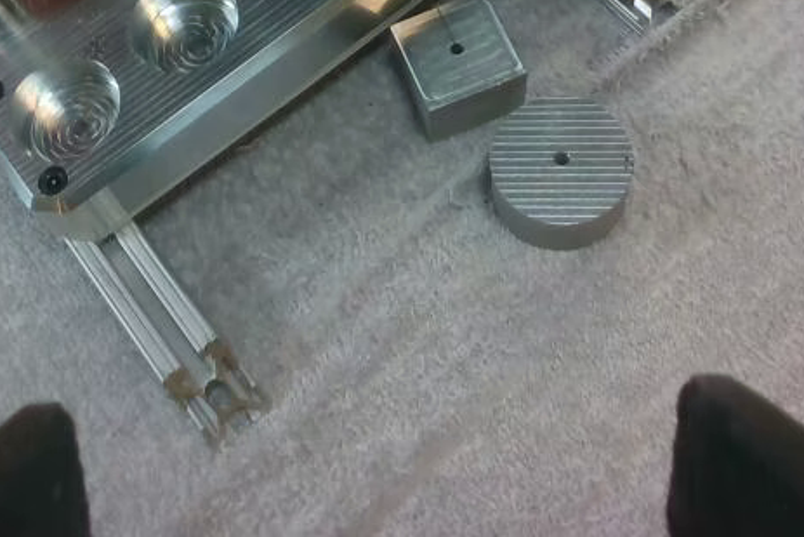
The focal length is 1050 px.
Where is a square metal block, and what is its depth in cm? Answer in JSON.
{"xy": [466, 75], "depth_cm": 38.9}
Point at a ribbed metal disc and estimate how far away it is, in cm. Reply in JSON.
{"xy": [563, 155], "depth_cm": 37.3}
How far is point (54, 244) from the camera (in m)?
0.418
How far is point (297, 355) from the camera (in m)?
0.384
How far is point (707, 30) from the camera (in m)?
0.414
